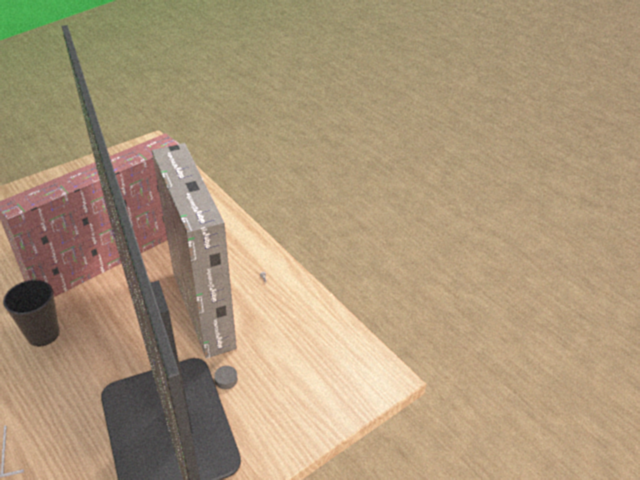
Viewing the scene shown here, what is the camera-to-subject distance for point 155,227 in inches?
49.72

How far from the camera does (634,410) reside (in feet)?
6.589

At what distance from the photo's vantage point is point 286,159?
9.627 ft

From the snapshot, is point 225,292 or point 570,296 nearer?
point 225,292

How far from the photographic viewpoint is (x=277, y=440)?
3.227 ft

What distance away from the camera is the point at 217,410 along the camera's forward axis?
1.008 metres

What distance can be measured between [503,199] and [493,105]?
76.1 centimetres

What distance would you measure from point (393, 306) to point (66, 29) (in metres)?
1.643

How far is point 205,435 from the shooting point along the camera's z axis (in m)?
0.976

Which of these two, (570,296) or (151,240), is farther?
(570,296)

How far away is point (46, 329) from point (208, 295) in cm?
29.5

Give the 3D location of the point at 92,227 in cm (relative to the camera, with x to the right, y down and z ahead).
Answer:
(-39.8, -2.2, 116.0)

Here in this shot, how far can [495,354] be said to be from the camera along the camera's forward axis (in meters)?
2.155

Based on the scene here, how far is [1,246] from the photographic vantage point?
1279mm

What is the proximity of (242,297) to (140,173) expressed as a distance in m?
0.284

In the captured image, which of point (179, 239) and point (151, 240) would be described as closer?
point (179, 239)

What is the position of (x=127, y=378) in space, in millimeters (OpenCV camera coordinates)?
(-304, 219, 1047)
